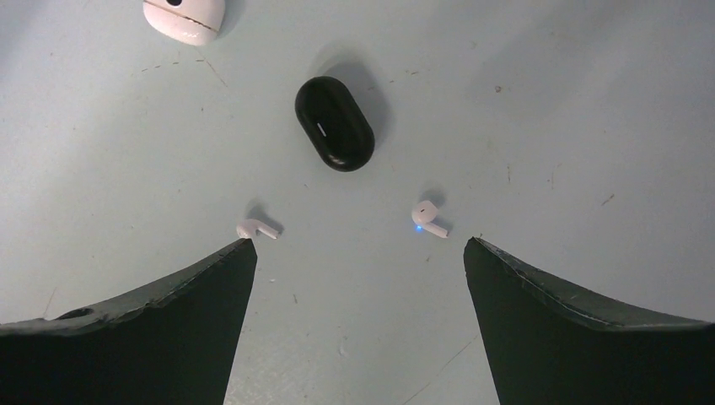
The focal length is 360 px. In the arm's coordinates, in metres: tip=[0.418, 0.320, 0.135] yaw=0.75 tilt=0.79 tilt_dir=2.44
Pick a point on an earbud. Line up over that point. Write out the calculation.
Earbud: at (425, 211)
Spot straight below the gripper: (379, 211)
Offset right in the image ~ 0.032 m
Offset up in the image ~ 0.002 m
Image right, in the arm's axes = (cos(yaw), sin(yaw)) = (cos(0.75), sin(0.75)) = (0.732, 0.682)
Image up, in the arm's axes = (-sin(yaw), cos(yaw)) = (-0.682, 0.732)
Move = offset right * image right + offset up * image up = 0.032 * (0.732, 0.682) + 0.002 * (-0.682, 0.732) = (0.022, 0.023) m
Target = tip + move = (0.418, 0.320) + (0.022, 0.023) = (0.440, 0.343) m
Distance to move = sqrt(0.022**2 + 0.023**2) = 0.032 m
Lined up to begin with (within 0.02 m)? 0.032 >= 0.02, so no
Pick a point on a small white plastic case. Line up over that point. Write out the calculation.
Small white plastic case: at (187, 20)
Spot straight below the gripper: (379, 211)
Offset right in the image ~ -0.128 m
Offset up in the image ~ 0.130 m
Image right, in the arm's axes = (cos(yaw), sin(yaw)) = (cos(0.75), sin(0.75)) = (0.732, 0.682)
Image up, in the arm's axes = (-sin(yaw), cos(yaw)) = (-0.682, 0.732)
Move = offset right * image right + offset up * image up = -0.128 * (0.732, 0.682) + 0.130 * (-0.682, 0.732) = (-0.182, 0.008) m
Target = tip + move = (0.418, 0.320) + (-0.182, 0.008) = (0.236, 0.328) m
Distance to move = sqrt((-0.182)**2 + 0.008**2) = 0.182 m
Lined up to begin with (within 0.02 m)? 0.182 >= 0.02, so no
